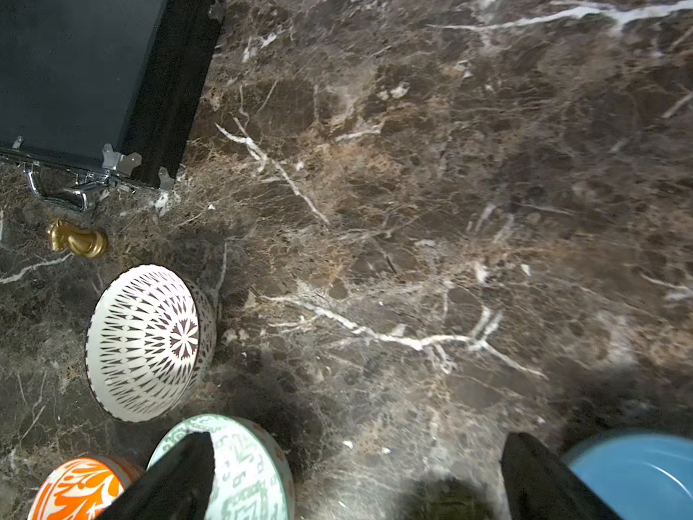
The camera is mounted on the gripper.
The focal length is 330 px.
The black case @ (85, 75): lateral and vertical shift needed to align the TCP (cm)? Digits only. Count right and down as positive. [-26.0, -8.9]
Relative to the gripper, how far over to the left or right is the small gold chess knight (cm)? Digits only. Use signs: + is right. -28.0
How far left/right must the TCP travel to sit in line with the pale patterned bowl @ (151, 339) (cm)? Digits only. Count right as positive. -17.3
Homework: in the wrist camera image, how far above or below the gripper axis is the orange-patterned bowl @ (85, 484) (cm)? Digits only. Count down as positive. 20.2
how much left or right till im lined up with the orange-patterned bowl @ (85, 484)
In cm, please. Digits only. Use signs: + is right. -23.0
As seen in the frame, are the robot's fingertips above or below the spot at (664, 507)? above
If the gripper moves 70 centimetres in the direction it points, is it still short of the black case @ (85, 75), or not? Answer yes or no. no
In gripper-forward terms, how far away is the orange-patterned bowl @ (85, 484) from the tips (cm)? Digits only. 10.8
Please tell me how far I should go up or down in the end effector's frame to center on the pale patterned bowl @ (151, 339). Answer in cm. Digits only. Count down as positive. 9.9
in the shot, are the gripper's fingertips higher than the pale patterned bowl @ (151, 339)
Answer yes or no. no
